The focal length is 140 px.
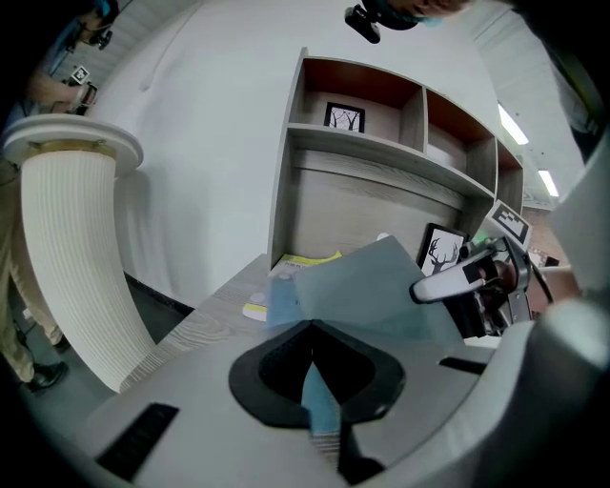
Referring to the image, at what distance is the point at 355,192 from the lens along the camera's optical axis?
389 mm

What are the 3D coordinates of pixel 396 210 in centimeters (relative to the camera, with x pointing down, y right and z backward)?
(-11.2, 27.1, -39.2)

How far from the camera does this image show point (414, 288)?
13.1cm

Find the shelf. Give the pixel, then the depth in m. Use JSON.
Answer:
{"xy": [381, 144], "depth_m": 0.241}

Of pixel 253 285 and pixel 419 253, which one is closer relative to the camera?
pixel 253 285

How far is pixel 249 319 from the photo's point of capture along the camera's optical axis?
186mm

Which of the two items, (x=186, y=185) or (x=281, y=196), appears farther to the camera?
(x=186, y=185)

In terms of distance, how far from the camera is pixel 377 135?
0.34 m

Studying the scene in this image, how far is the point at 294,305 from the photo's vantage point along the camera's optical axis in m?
0.20

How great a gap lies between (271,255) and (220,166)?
1.183ft

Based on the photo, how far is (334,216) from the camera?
414 mm

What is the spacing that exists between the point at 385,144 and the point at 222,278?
0.65m

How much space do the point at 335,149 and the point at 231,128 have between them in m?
0.35

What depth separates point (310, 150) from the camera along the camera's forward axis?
35.3 cm

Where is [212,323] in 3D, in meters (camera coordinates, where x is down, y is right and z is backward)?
(0.106, -0.132, -0.163)

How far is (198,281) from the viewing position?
1.697 feet

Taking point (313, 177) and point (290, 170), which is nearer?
point (290, 170)

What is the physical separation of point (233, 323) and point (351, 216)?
0.38 m
